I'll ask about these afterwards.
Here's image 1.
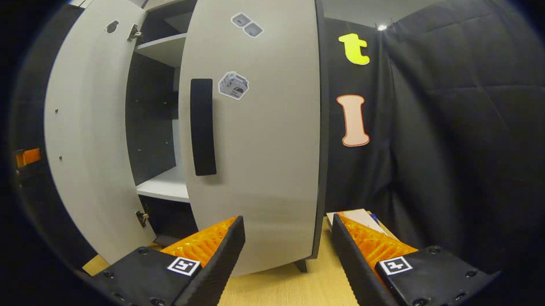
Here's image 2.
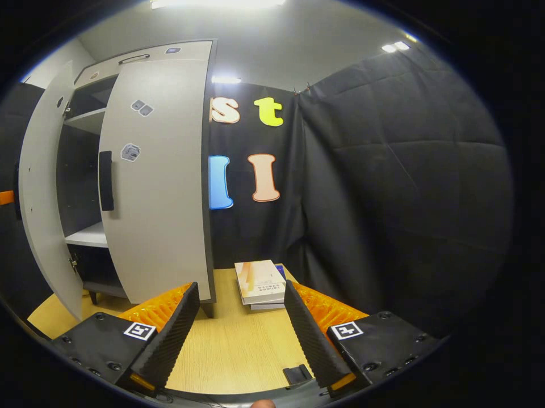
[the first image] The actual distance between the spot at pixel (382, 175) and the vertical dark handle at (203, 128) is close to 1007 millimetres.
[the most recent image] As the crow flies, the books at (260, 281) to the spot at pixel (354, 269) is 465 millimetres.
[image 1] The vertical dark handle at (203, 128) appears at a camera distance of 287 millimetres.
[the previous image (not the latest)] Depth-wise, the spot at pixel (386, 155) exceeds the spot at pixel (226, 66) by 631 millimetres.
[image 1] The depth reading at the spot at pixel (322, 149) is 345 millimetres.
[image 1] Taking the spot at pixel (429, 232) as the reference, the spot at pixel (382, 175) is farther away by 358 millimetres.
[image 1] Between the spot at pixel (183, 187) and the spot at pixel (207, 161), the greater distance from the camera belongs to the spot at pixel (183, 187).
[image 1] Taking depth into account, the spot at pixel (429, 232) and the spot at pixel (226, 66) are 1082 millimetres apart.
